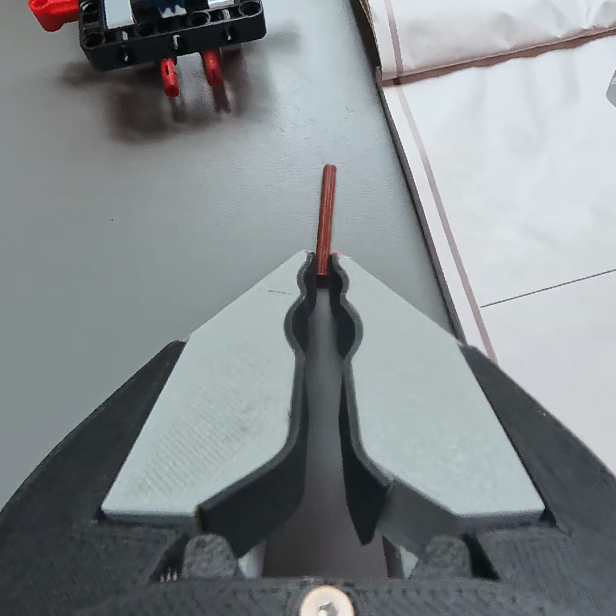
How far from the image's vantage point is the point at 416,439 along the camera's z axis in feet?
0.246

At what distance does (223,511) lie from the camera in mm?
66

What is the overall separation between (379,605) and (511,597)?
1.5 centimetres

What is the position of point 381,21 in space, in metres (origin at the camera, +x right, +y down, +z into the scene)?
(0.025, -0.097, 0.152)

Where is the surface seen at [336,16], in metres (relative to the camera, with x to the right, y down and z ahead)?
(0.011, -0.109, 0.169)

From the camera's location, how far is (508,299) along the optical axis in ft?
0.481

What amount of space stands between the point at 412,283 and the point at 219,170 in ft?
0.254

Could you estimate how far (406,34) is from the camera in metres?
0.153

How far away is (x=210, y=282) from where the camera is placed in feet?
0.504

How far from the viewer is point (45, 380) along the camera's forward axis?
15.0cm

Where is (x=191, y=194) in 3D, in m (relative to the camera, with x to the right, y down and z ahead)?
(-0.040, -0.039, 0.159)

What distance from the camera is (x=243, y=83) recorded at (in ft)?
0.543

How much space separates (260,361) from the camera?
0.092 metres

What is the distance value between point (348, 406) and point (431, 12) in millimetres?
143

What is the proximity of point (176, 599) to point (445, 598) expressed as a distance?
0.030 m

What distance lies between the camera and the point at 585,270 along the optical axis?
14.7cm
